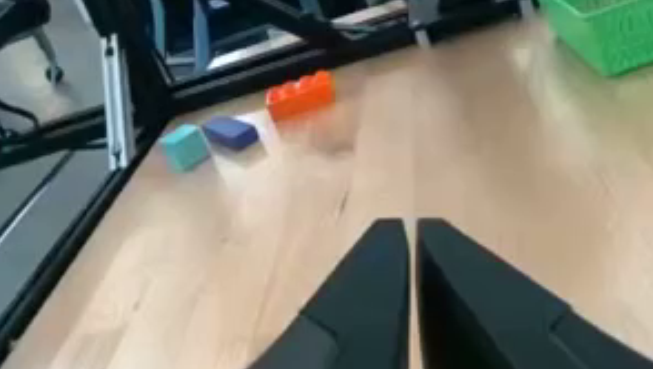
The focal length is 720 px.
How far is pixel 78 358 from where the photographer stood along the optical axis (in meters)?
0.444

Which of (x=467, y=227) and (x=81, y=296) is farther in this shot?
(x=81, y=296)

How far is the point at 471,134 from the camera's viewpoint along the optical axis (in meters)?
0.507

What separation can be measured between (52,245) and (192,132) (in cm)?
14.8

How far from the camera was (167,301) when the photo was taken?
1.520 feet

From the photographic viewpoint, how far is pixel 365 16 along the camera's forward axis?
0.837 metres

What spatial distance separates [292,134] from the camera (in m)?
0.622

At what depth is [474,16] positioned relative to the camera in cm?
67.4

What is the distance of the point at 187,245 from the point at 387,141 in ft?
0.543

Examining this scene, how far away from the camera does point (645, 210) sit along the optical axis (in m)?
0.369

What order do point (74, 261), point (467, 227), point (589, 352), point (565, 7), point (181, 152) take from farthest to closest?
1. point (181, 152)
2. point (74, 261)
3. point (565, 7)
4. point (467, 227)
5. point (589, 352)

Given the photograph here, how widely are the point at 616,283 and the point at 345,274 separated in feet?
0.932

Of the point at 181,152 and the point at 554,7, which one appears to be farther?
the point at 181,152

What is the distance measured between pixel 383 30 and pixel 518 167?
1.015 ft

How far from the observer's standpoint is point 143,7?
75.3 centimetres

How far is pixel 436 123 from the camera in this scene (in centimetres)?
54.1

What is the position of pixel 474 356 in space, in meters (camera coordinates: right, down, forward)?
(0.015, 0.018, 0.076)

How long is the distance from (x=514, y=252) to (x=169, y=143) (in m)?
0.356

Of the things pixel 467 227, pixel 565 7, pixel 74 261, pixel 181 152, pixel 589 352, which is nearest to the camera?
pixel 589 352

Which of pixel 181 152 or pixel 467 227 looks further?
pixel 181 152

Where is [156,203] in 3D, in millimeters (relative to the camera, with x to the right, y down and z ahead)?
(-140, 14, 602)

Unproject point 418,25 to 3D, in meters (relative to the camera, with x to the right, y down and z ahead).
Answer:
(0.091, -0.156, 0.689)

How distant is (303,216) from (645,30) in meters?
0.269
